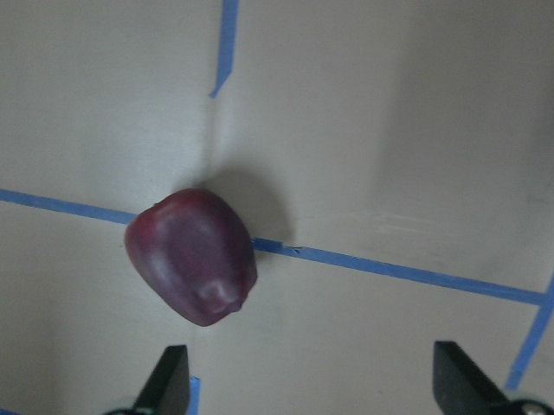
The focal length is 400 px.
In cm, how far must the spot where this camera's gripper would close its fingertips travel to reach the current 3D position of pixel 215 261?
9.4

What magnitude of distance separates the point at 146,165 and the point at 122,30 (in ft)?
0.29

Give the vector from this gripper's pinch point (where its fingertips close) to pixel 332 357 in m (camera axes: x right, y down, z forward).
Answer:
(0.029, 0.060, 0.155)

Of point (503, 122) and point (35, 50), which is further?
point (35, 50)

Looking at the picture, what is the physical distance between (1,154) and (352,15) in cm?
26.8

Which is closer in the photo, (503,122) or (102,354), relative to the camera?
(503,122)

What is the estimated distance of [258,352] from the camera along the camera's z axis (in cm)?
32.2

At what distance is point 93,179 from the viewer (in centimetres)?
29.1

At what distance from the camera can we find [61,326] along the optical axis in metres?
0.34

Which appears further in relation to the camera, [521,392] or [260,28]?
[521,392]

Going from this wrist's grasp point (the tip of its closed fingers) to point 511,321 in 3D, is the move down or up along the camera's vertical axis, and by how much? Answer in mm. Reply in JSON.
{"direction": "down", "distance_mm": 23}

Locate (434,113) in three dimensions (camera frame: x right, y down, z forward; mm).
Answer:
(93, -56, 245)

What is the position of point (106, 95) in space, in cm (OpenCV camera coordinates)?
(-11.8, -7.4, 26.9)

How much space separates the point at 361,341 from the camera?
12.03 inches

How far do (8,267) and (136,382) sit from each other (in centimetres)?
14.5

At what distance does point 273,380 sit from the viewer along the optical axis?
33.0 centimetres

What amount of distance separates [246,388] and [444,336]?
0.17 m

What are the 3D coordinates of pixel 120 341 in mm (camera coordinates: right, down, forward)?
(-137, 116, 338)

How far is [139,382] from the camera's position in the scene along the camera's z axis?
1.150 feet

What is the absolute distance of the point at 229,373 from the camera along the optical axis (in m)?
0.33

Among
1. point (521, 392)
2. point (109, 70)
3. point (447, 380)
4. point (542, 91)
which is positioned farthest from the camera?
point (521, 392)

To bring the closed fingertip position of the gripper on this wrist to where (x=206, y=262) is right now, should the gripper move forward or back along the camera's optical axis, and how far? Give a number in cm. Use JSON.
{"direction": "forward", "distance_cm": 7.5}

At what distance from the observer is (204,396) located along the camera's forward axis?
0.34m

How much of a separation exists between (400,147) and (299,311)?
14.3cm

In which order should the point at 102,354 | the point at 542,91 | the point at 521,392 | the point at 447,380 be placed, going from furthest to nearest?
the point at 102,354, the point at 521,392, the point at 542,91, the point at 447,380

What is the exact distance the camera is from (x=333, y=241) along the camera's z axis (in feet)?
0.93

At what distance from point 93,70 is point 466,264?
0.28 metres
